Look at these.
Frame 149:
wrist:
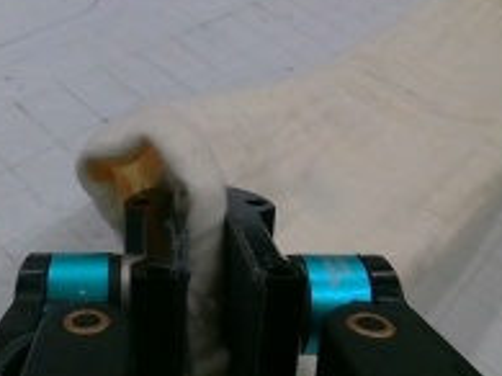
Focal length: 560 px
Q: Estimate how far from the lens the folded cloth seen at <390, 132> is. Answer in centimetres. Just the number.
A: 19.9
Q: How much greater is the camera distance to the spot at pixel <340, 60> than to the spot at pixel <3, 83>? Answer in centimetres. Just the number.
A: 3.5
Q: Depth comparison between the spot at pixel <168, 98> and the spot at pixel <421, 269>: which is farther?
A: spot at pixel <168, 98>
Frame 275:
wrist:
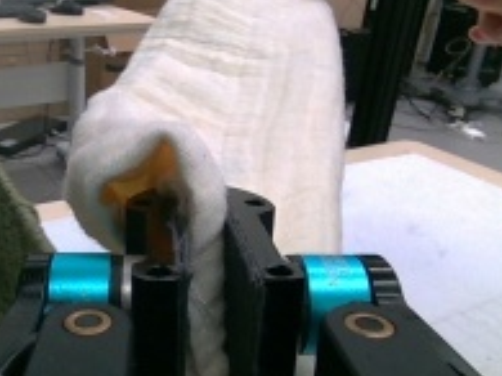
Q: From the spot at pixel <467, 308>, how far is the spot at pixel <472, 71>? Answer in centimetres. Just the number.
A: 360.7
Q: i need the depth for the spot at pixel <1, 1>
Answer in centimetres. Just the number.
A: 168.4
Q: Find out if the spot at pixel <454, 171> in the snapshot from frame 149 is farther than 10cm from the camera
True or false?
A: True.
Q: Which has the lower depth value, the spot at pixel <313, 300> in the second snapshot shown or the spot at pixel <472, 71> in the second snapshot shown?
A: spot at pixel <313, 300> in the second snapshot shown
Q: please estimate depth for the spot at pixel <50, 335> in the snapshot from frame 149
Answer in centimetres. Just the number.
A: 6.4
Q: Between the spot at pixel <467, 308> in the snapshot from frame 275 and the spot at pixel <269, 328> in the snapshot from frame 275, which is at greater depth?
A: spot at pixel <467, 308> in the snapshot from frame 275
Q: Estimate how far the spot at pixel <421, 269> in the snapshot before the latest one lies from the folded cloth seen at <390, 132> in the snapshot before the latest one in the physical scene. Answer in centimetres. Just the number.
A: 5.8
